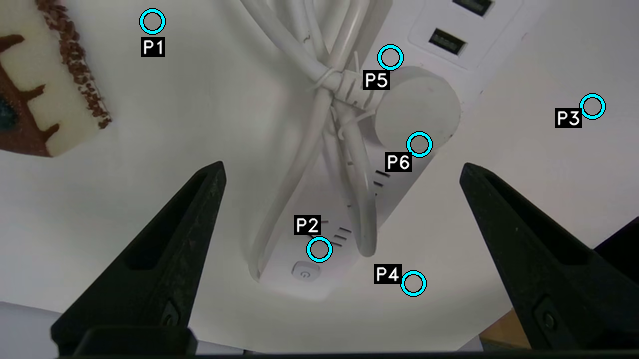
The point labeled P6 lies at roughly 4.8 inches from the camera.
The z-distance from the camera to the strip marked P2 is 7.3 inches.
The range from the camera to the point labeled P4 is 9.9 inches.
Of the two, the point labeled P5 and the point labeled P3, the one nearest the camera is the point labeled P5.
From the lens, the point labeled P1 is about 5.7 inches away.
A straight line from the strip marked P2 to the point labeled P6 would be 3.6 inches long.
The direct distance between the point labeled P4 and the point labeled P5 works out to 7.5 inches.
